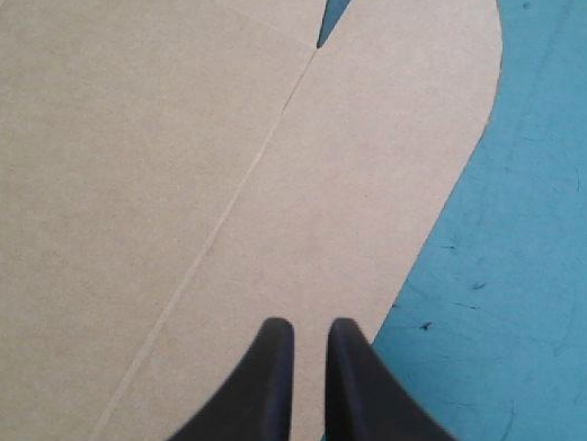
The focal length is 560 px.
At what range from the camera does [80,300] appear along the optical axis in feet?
0.970

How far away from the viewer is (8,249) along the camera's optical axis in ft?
1.002

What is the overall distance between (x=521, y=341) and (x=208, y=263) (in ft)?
0.528

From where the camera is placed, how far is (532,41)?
299 millimetres

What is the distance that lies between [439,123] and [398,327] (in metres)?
0.109

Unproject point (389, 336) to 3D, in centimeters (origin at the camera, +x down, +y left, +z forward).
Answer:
(5.8, -4.8, 28.0)

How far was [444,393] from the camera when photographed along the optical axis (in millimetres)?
272

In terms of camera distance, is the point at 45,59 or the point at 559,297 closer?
the point at 559,297

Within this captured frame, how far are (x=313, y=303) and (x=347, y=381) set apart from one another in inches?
7.58

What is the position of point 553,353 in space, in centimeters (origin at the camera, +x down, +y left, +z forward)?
(6.4, -12.6, 27.0)

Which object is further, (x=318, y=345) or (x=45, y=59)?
(x=45, y=59)

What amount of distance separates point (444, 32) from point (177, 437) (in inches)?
11.09

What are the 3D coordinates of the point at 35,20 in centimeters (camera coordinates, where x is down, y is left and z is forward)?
(-11.7, 15.1, 33.0)

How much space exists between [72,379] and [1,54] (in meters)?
0.190

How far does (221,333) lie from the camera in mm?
285

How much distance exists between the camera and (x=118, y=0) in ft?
1.072

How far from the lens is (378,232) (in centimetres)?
28.7

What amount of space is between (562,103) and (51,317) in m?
0.290

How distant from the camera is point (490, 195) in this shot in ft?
0.940

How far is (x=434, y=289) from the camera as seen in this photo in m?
0.282
